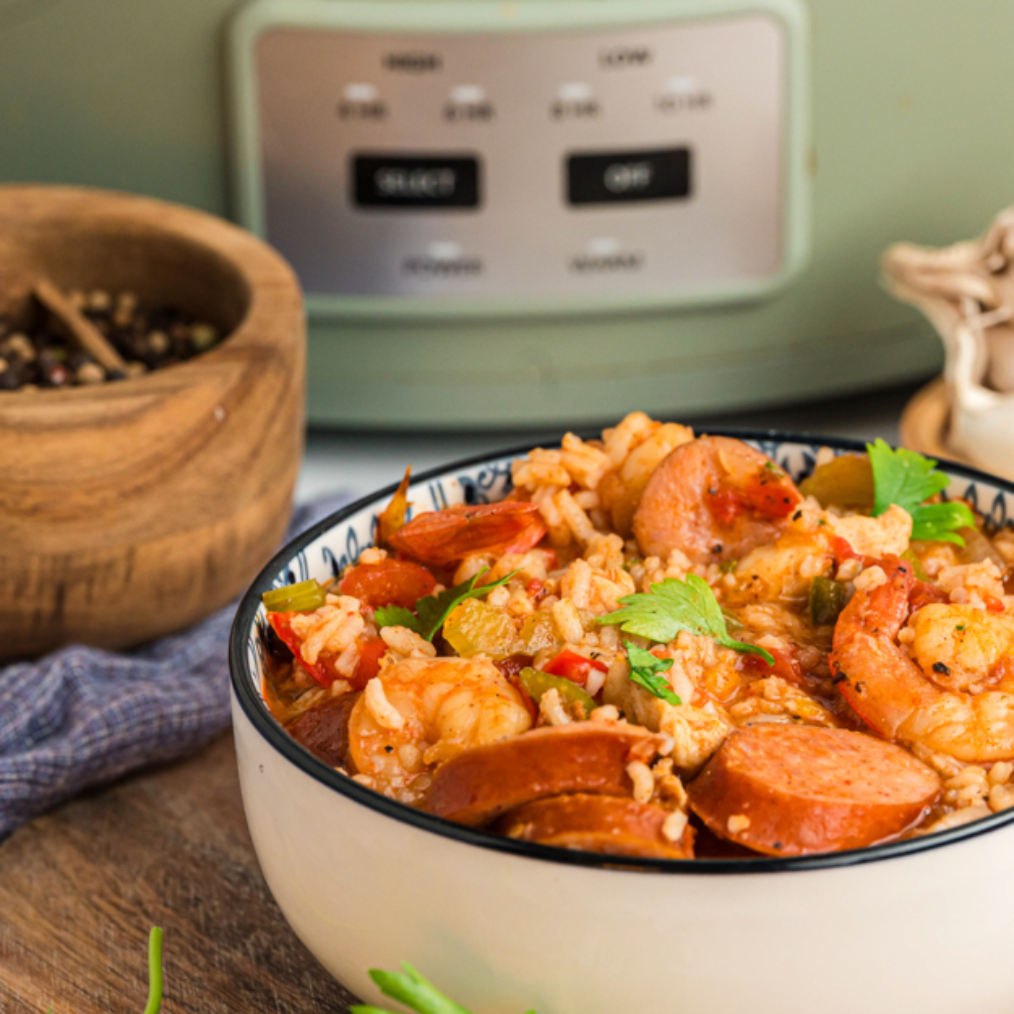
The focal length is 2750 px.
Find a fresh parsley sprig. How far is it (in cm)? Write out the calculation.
Pixel: (667, 623)
Edge pixels: (597, 623), (726, 620)
Span in pixels = √((726 − 597)² + (623 − 620)²) = 129 px
Real span ≈ 2.1 cm
Depth = focal length × real span ÷ span in pixels = 2750 × 2.1 ÷ 129 = 44.8 cm
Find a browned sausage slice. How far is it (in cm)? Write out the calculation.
Pixel: (810, 789)
Edge pixels: (688, 789), (938, 789)
Span in pixels = 938 − 688 = 250 px
Real span ≈ 3.7 cm
Depth = focal length × real span ÷ span in pixels = 2750 × 3.7 ÷ 250 = 40.7 cm
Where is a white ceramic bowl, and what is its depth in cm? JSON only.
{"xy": [721, 923], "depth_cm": 39.6}
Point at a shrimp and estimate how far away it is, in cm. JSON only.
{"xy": [954, 675], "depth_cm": 44.0}
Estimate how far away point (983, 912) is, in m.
0.408
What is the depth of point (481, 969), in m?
0.408
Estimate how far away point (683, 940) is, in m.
0.398
